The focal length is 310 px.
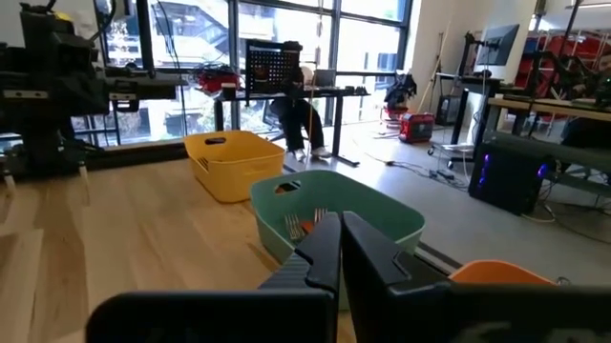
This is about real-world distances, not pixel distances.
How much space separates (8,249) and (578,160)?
3.08 m

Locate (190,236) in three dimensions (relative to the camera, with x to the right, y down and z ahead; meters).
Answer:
(-0.168, 0.090, 0.430)

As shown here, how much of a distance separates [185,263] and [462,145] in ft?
12.41

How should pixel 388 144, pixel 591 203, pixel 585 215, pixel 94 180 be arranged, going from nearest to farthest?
pixel 94 180
pixel 585 215
pixel 591 203
pixel 388 144

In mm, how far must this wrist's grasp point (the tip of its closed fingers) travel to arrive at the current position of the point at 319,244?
33

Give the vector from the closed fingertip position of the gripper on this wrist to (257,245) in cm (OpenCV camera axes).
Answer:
(-8.3, 8.0, 31.0)

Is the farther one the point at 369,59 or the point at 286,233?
the point at 369,59

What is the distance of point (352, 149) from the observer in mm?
3896

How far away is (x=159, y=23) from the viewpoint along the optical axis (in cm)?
319.1

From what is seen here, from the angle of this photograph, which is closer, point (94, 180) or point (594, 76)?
point (94, 180)

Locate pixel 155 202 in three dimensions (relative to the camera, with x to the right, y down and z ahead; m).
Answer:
(-0.262, 0.050, 0.518)

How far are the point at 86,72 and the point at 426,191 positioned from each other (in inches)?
107.11

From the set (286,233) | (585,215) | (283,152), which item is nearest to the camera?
(286,233)

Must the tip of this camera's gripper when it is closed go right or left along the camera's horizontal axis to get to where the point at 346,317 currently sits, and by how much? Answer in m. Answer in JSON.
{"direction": "right", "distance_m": 0.024}

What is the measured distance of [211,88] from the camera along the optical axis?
2.54m

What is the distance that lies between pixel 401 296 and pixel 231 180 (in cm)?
47.2

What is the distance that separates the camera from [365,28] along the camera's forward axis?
15.477ft

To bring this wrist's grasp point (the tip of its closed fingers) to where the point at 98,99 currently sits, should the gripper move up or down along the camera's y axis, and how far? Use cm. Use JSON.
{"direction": "up", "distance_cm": 12.7}

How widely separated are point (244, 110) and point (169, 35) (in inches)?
43.11

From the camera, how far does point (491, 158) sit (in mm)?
2591

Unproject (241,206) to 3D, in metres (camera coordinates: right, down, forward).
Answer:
(-0.118, 0.057, 0.524)

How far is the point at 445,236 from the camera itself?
2.08 meters

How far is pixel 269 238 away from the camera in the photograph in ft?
1.25

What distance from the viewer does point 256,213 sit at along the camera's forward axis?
15.32 inches

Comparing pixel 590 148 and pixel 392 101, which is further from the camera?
pixel 392 101

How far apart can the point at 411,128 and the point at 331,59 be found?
1.53 metres

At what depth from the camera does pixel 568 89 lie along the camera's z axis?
2.77 metres
